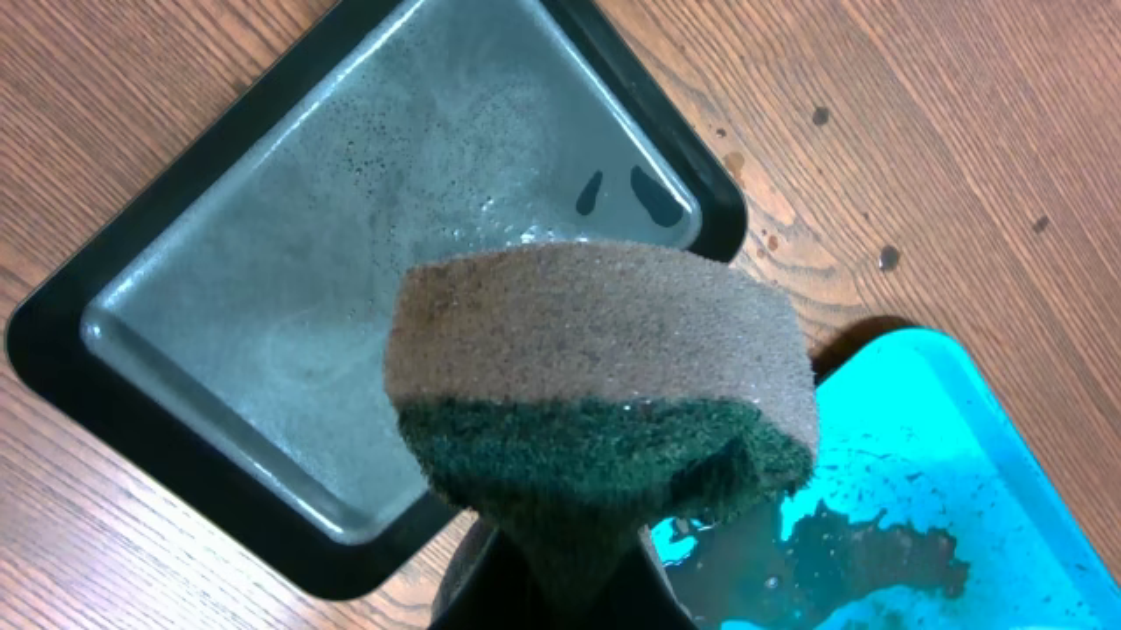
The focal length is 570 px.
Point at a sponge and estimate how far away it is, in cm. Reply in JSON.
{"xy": [601, 377], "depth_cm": 6.1}
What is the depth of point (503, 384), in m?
0.062
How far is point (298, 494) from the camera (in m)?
0.285
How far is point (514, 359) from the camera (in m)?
0.063
